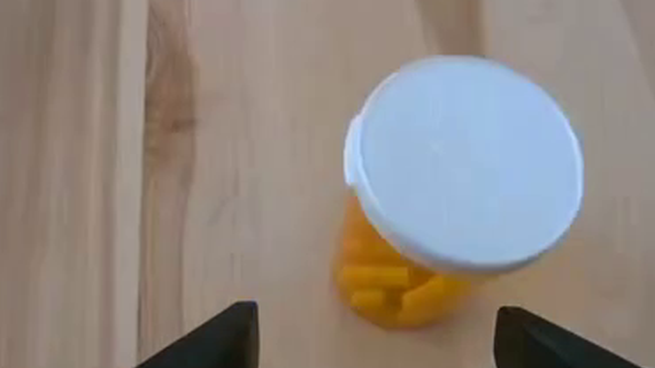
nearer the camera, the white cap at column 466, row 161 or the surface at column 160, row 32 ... The white cap at column 466, row 161.
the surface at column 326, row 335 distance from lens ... 163 mm.
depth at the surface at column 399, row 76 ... 123 mm.
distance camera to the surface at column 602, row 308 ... 178 mm.
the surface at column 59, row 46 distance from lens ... 195 mm.
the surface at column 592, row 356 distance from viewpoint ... 80 mm.
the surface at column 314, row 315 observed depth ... 165 mm.
